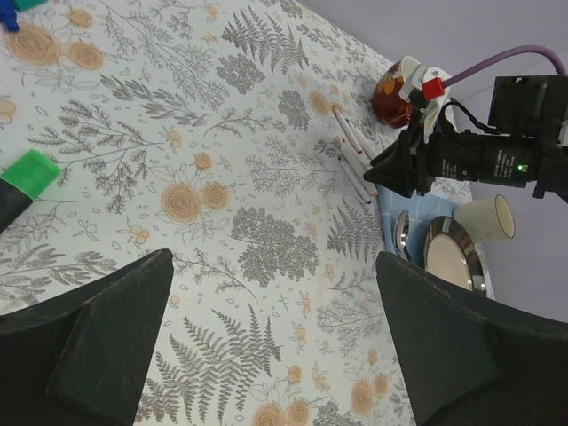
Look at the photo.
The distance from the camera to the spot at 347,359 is 43.3 centimetres.
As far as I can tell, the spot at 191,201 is 35.0 centimetres from the camera.
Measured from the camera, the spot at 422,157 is 41.6 centimetres away.
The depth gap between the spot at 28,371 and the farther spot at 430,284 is 3.7 centimetres.
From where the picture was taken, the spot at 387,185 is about 49.0 centimetres away.
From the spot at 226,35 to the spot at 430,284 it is 43.1 centimetres.
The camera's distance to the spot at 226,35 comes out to 43.7 centimetres.
